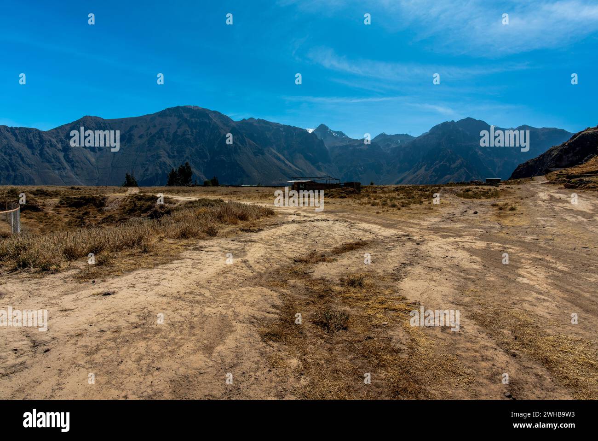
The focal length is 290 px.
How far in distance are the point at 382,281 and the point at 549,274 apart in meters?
5.38

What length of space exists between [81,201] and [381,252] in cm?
4018

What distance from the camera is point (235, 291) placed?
746cm

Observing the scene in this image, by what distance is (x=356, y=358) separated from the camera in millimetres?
4773

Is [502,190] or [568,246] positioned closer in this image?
[568,246]

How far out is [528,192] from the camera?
38.0 meters

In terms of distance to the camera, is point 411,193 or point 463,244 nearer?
point 463,244

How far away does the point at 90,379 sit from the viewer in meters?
3.96

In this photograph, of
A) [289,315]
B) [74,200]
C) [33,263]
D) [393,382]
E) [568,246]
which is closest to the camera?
[393,382]

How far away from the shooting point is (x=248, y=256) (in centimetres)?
1048

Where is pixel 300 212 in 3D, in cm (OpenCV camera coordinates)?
(9, -67, 2322)

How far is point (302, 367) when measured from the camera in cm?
449

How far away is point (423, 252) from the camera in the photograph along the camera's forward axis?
11.4 m

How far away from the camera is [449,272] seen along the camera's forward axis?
9070 millimetres

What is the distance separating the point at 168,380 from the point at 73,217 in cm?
3581

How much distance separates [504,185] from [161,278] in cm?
6093

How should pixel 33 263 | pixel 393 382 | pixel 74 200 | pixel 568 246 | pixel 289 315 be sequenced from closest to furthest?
pixel 393 382
pixel 289 315
pixel 33 263
pixel 568 246
pixel 74 200

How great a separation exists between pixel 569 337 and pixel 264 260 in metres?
7.98

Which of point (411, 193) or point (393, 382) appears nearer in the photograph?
point (393, 382)

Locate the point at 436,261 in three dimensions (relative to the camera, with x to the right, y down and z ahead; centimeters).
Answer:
(488, 145, 1015)

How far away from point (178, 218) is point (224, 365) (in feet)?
44.4

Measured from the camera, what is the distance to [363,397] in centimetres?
389
